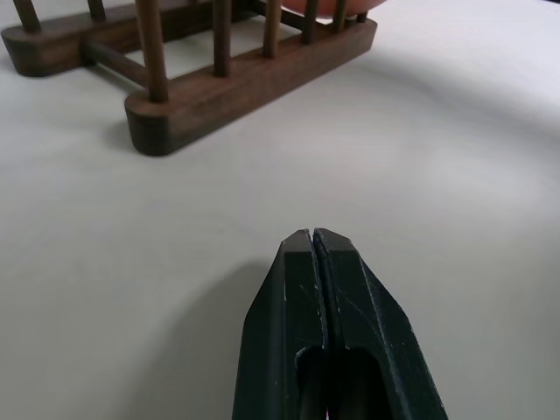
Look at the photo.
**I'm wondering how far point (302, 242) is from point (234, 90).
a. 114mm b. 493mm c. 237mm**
a

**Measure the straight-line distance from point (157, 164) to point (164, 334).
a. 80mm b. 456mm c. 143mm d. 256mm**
a

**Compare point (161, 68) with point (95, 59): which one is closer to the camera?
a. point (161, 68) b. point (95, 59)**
a

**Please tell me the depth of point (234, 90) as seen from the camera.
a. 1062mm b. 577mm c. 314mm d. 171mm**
d

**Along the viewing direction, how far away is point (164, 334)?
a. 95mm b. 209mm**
a

